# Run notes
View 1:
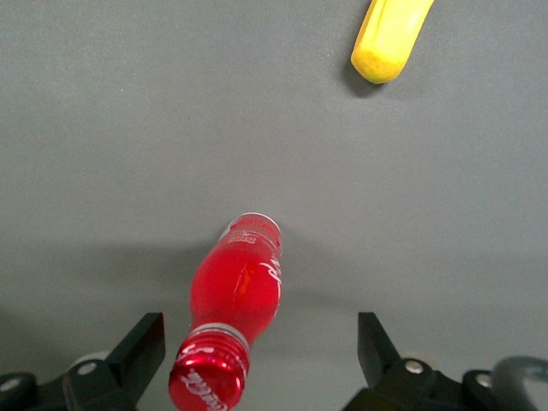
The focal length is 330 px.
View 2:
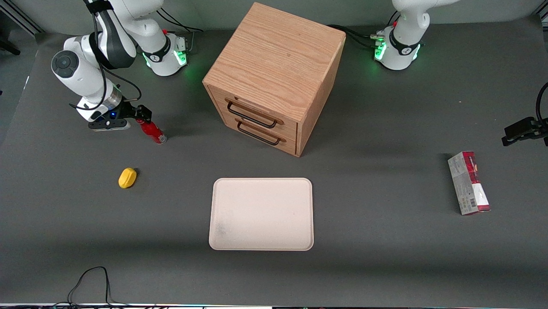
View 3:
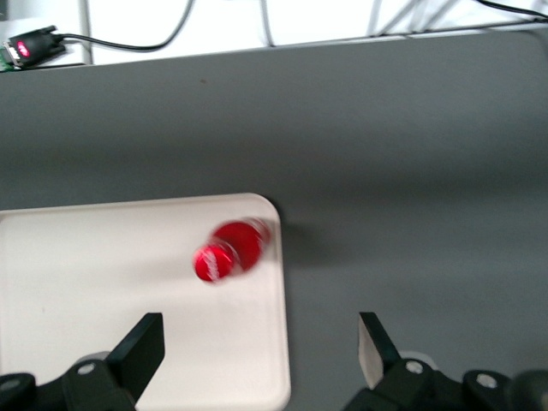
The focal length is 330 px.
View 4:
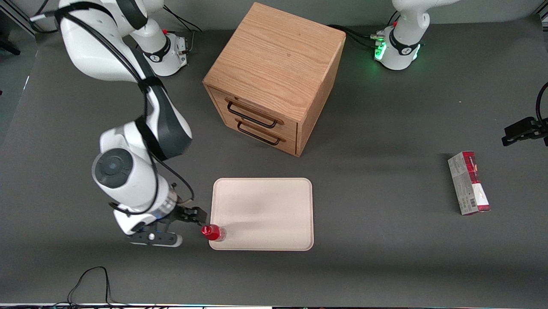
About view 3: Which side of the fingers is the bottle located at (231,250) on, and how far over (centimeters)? 3.6 cm to the left
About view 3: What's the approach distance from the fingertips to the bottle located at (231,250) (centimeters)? 15.7 cm
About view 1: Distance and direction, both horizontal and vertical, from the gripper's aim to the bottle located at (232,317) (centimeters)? 0.8 cm to the left, then 1.1 cm up
